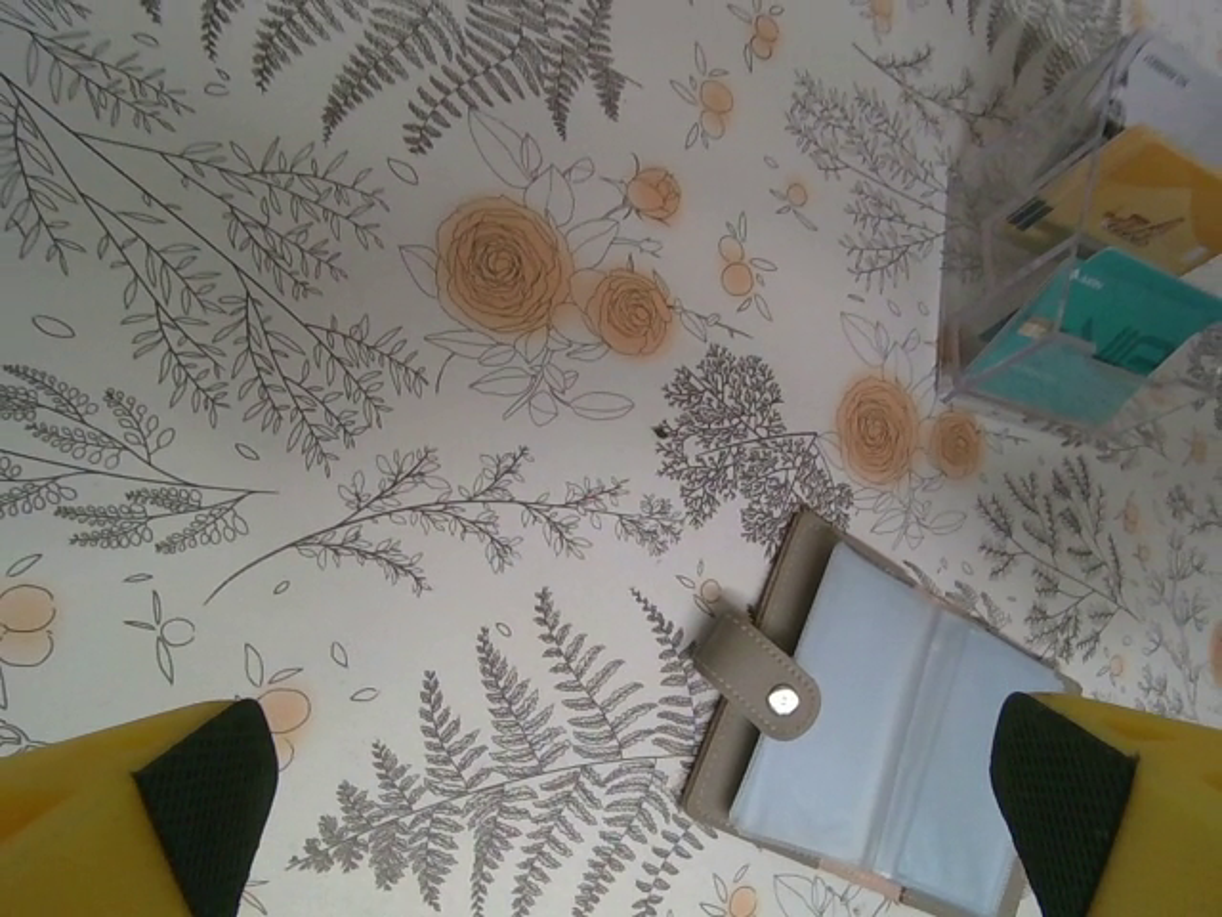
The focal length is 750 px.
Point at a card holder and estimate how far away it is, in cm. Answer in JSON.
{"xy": [913, 711], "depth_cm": 25.9}
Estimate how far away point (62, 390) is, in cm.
16.3
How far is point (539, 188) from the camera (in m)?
0.22
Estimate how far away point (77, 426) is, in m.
0.16
